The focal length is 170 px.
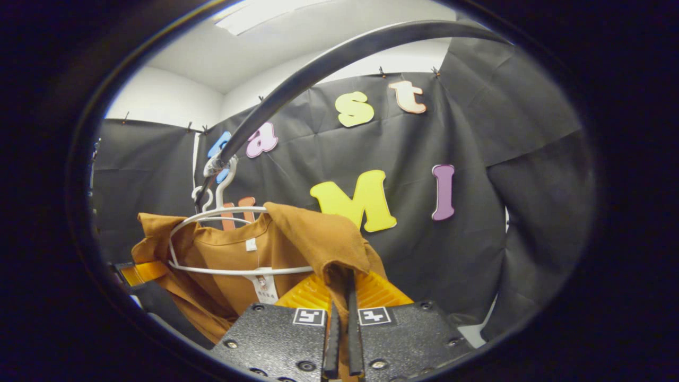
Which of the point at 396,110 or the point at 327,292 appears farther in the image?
the point at 396,110

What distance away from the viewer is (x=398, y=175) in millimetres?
691

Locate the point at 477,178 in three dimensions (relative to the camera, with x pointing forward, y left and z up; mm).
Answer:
(623, -657, 89)

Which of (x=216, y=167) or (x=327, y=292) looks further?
(x=216, y=167)

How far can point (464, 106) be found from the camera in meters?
0.638

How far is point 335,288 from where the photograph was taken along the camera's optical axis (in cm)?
10.0

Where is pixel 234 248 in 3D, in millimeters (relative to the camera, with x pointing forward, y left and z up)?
(180, 139, -80)

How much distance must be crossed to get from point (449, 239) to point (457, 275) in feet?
0.841

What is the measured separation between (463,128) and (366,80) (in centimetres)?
65.2

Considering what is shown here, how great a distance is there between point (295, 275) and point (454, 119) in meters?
1.023

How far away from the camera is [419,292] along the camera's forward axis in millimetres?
648

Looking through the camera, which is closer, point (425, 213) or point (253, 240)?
point (253, 240)

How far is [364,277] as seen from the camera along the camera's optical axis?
11.2cm

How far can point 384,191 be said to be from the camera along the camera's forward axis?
686 millimetres

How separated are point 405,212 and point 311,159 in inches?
19.04

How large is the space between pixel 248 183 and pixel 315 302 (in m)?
0.817

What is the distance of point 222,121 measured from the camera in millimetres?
804

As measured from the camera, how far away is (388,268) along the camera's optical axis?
0.667 m

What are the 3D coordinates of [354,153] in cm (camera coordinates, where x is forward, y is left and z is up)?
(72.5, -5.7, 20.5)

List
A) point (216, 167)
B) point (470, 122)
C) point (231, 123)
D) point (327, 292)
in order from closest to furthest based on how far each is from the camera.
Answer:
point (327, 292), point (216, 167), point (470, 122), point (231, 123)

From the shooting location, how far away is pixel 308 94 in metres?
0.826

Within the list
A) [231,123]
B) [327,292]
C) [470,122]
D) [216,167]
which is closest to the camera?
[327,292]

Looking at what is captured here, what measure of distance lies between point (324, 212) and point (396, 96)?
797 millimetres
